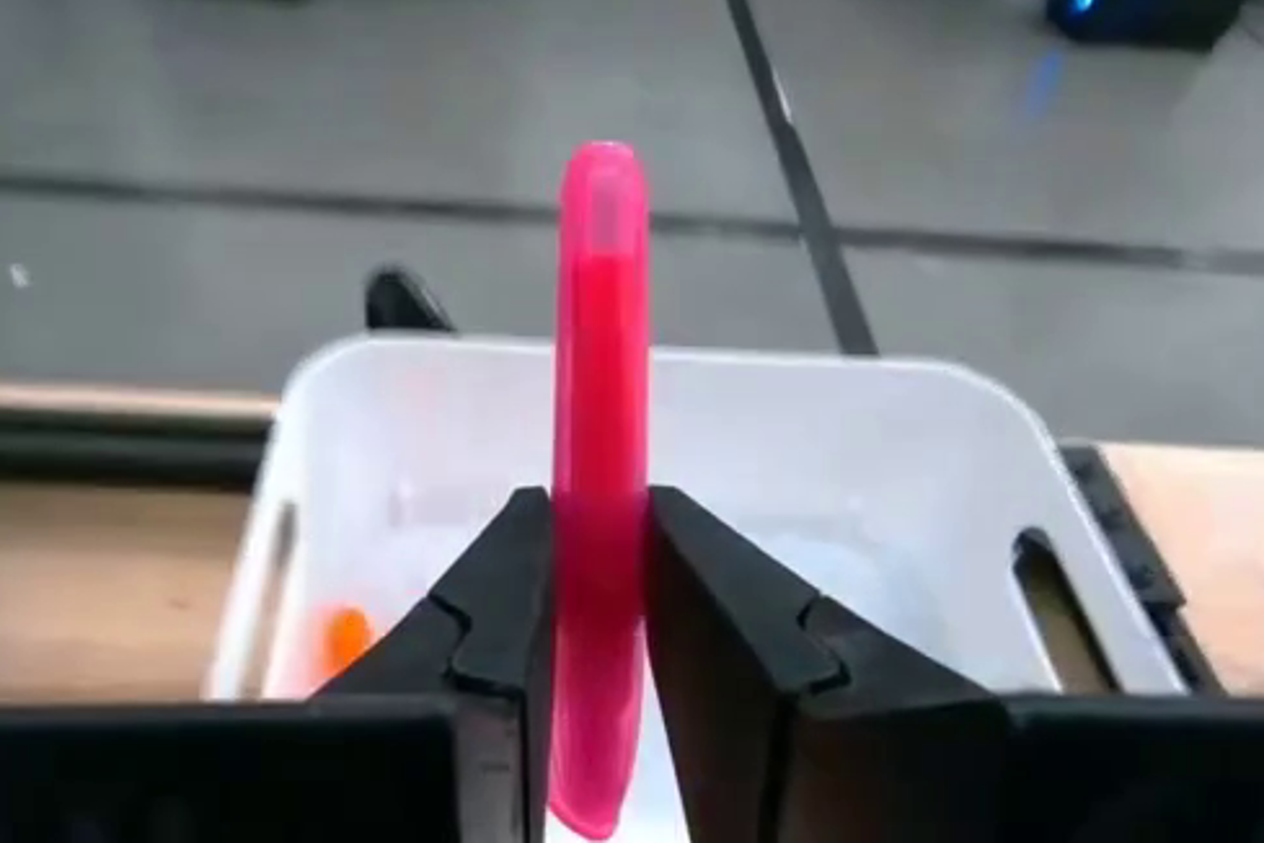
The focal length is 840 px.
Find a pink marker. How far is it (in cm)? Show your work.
Location: (600, 378)
Edge pixels: (551, 492), (647, 493)
Size in the image = sqrt((647 - 551)^2 + (493 - 492)^2) = 96 px
True size ≈ 1.2 cm
Depth = focal length * true size / size in the image = 840 * 1.2 / 96 = 10.5 cm
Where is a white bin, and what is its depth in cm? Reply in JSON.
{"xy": [924, 495], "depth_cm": 25.6}
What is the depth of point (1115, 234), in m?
2.079
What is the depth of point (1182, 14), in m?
2.543
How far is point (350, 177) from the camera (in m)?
1.993
